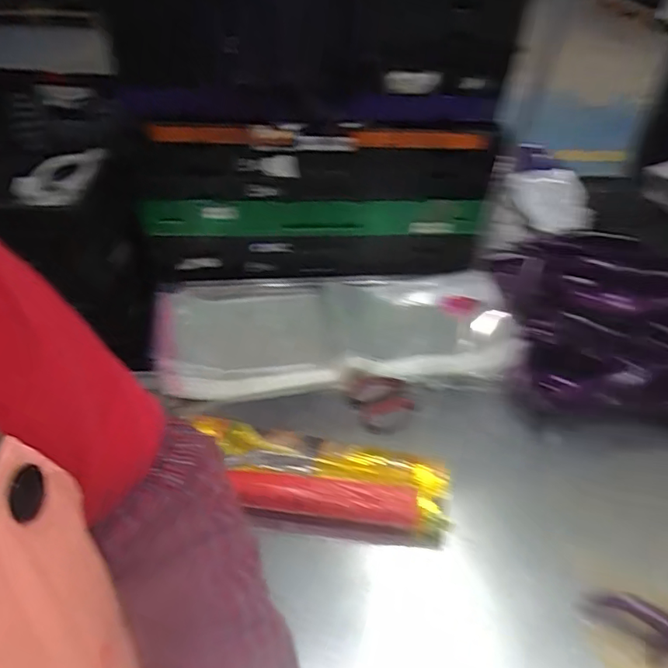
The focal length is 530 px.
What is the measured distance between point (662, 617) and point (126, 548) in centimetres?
55.7

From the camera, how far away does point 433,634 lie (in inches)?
22.83

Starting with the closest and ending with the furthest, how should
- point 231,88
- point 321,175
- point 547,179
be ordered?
point 231,88
point 321,175
point 547,179

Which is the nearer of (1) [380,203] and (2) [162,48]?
(2) [162,48]

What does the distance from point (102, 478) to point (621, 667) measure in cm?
56.9

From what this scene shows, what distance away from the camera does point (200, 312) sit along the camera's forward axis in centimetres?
90.1

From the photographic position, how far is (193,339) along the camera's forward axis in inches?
34.46

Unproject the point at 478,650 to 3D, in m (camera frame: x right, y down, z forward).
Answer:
(0.157, 0.344, 0.572)

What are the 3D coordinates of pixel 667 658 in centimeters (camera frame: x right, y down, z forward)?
(35.3, 34.3, 55.7)

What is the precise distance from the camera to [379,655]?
0.56 m

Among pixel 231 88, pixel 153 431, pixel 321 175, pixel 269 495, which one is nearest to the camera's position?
pixel 153 431

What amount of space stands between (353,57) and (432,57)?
0.416ft

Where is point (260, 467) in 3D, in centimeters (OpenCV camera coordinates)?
(-8.9, 16.2, 63.7)

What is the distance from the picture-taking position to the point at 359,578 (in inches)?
23.80

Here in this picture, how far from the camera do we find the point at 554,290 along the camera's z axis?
836mm

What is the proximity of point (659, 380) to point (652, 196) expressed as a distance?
77.7cm

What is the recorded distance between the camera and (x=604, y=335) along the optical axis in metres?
0.81

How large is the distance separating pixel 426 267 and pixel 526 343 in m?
0.25

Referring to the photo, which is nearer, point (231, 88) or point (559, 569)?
point (559, 569)

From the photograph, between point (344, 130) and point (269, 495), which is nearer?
point (269, 495)

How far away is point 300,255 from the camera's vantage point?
97.4 cm

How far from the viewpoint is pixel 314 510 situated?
0.62 m

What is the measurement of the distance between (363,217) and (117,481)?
0.72 meters
